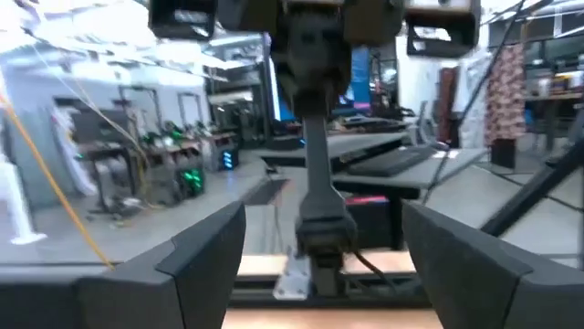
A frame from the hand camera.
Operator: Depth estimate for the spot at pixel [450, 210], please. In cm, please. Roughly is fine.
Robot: The spot at pixel [450, 210] appears at a camera distance of 286cm.
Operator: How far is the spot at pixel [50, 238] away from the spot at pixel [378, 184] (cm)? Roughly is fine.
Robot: Between the spot at pixel [50, 238] and the spot at pixel [378, 184], the distance is 403cm.
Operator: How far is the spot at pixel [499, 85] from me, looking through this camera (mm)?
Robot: The depth of the spot at pixel [499, 85] is 3706mm.
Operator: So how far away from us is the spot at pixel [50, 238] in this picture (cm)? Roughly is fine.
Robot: The spot at pixel [50, 238] sits 338cm from the camera.
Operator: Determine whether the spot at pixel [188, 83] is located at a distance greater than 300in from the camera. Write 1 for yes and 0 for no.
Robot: 0
